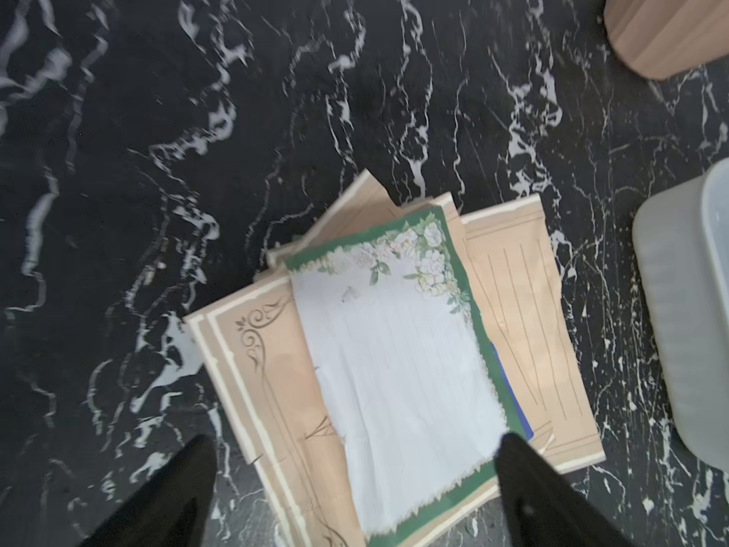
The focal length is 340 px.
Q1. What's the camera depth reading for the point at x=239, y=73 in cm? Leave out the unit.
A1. 23.8

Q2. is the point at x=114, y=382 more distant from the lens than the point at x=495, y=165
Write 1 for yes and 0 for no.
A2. 0

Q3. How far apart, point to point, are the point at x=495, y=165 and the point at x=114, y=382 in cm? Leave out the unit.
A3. 30.9

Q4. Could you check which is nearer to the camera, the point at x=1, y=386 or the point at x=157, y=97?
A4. point at x=1, y=386

